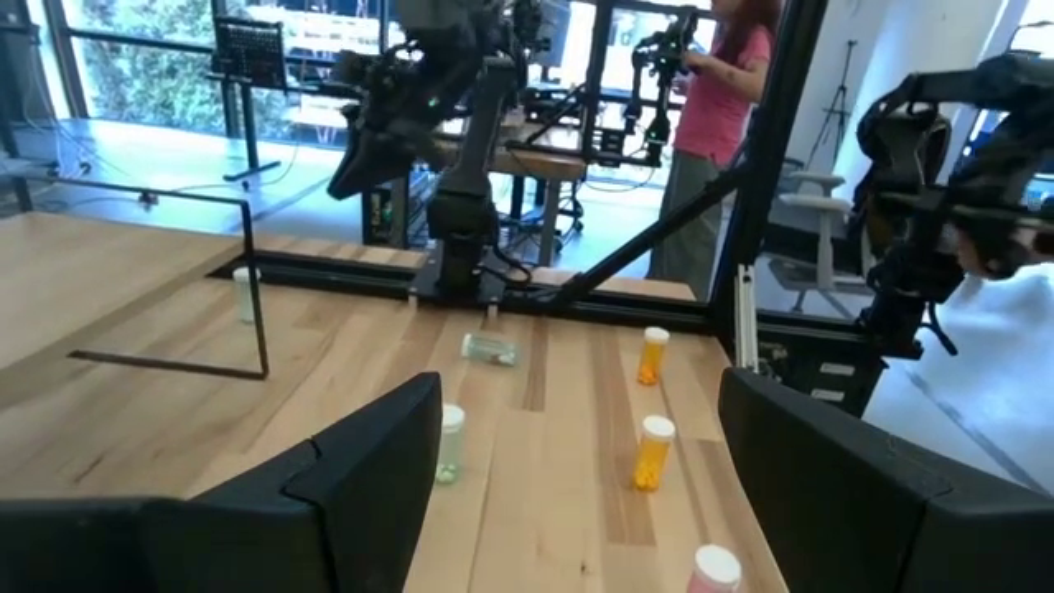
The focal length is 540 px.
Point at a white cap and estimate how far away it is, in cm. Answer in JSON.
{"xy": [715, 562], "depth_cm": 31.5}
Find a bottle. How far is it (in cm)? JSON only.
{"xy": [661, 430], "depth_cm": 43.1}
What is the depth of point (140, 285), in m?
0.370
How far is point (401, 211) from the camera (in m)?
2.125
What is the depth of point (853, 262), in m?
2.218
